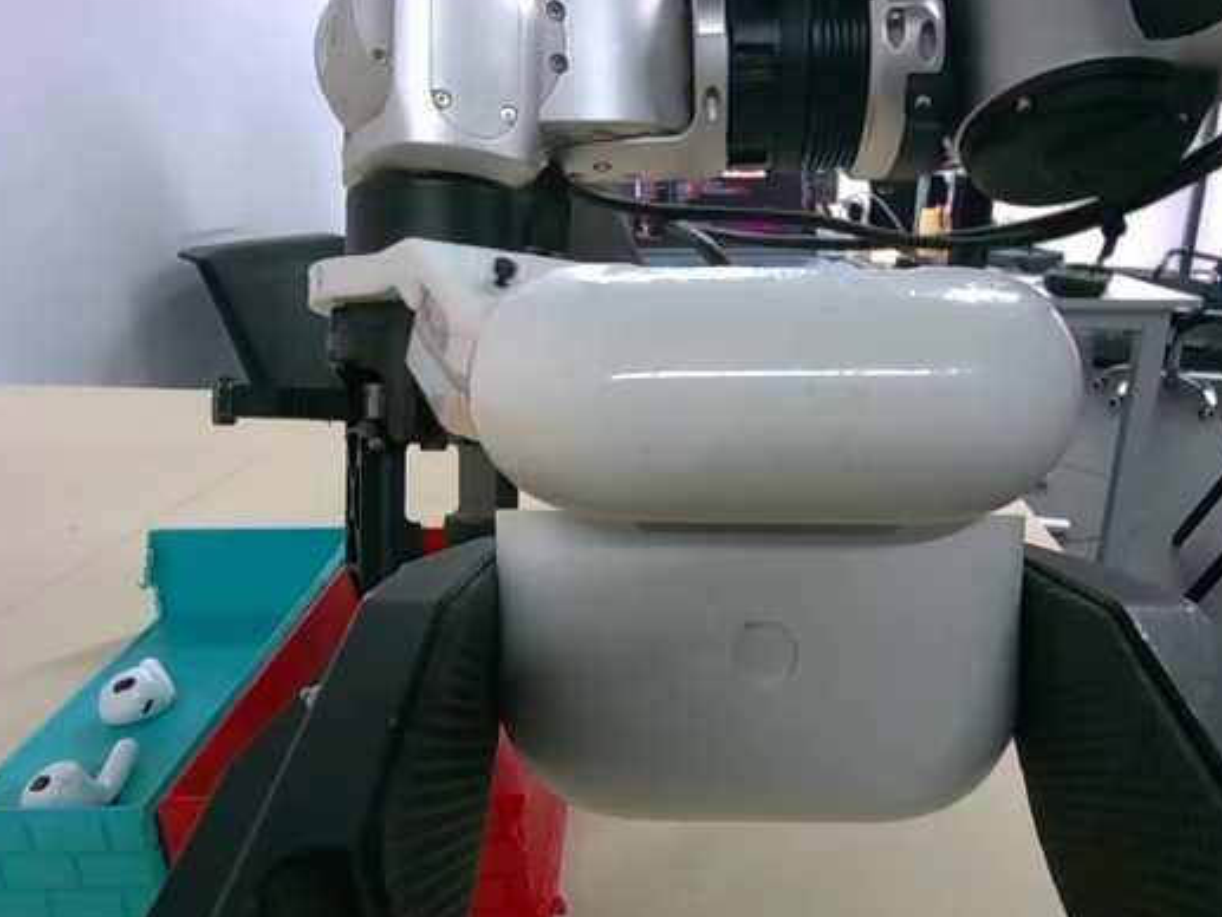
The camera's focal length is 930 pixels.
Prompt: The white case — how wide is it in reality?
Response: 2.7 centimeters

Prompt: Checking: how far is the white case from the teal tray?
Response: Around 21.6 centimeters, point to point.

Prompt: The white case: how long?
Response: 4.9 centimeters or so.

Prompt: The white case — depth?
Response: Looks like 8.4 centimeters.

